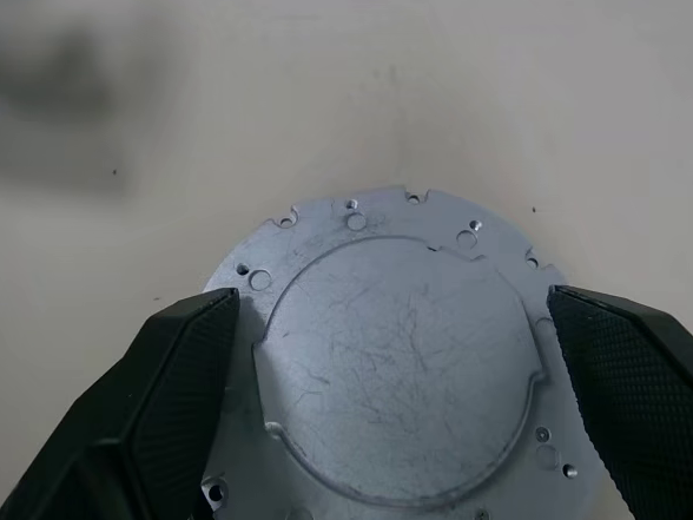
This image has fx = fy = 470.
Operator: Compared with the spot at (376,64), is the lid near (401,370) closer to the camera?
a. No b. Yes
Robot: b
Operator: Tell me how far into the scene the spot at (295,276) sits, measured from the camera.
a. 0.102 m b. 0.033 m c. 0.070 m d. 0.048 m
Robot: a
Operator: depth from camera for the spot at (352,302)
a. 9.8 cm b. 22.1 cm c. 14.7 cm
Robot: a
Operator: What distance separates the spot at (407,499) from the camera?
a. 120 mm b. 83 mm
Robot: b
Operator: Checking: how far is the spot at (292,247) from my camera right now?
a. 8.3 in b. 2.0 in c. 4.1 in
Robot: c
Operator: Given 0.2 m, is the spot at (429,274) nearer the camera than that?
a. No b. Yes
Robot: b
